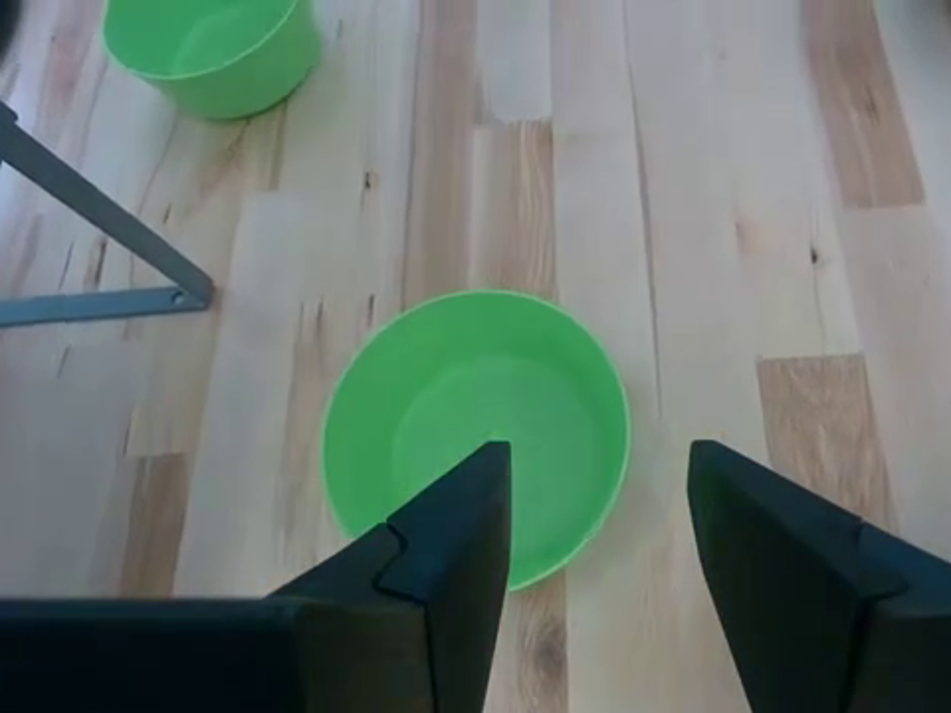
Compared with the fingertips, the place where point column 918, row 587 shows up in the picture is lower.
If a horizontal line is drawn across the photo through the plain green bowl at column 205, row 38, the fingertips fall below it.
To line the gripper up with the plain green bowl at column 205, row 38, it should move 0.226 m left and 0.111 m up.
